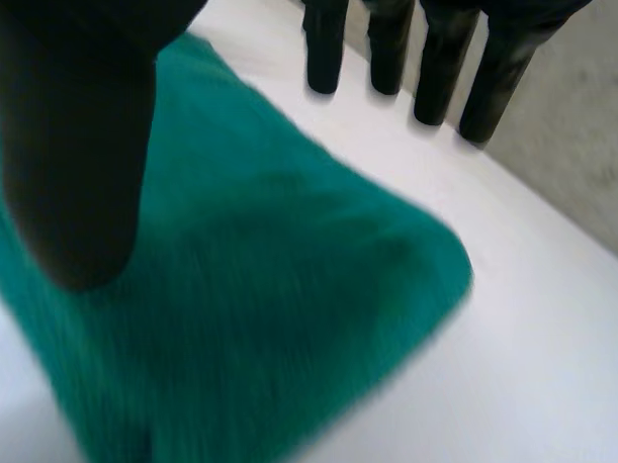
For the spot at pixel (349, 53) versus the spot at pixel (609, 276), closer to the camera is the spot at pixel (609, 276).
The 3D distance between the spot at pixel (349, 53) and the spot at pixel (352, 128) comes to 13.8 in.
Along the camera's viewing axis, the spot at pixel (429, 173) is 16.3 in out.
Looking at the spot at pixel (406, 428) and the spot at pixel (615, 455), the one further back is the spot at pixel (615, 455).
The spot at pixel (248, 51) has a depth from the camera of 17.1 in.
